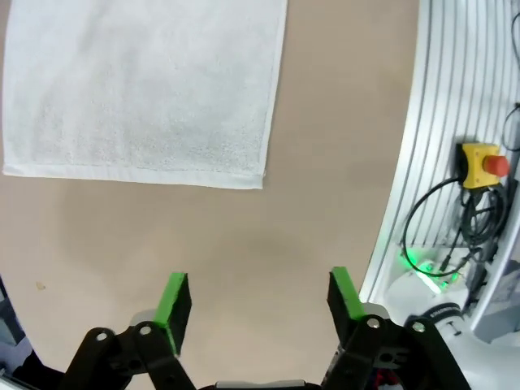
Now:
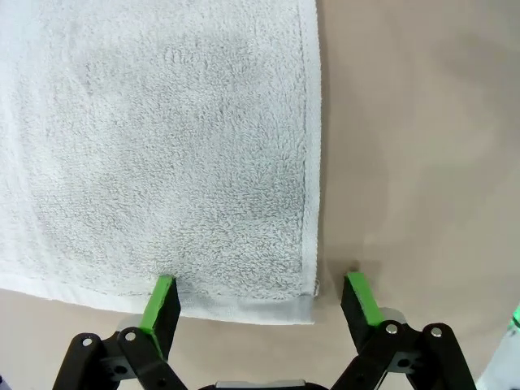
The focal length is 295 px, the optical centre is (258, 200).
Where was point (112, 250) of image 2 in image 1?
[168, 146]
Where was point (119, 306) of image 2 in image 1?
[160, 181]
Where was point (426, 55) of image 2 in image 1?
[327, 77]
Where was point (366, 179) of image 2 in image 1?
[293, 124]
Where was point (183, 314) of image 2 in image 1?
[198, 185]
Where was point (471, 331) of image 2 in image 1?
[352, 222]
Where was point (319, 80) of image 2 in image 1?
[279, 82]
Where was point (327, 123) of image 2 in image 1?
[279, 99]
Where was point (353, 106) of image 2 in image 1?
[291, 94]
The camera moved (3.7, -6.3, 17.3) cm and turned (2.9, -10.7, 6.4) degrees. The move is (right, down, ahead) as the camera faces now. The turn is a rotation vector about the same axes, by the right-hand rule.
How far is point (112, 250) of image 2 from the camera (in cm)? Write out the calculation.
Same point in image 1: (168, 146)
Lens distortion: too large to triangulate
Estimated depth: about 14.9 cm
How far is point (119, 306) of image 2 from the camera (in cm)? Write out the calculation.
Same point in image 1: (160, 181)
Lens distortion: too large to triangulate
Estimated depth: about 16.3 cm
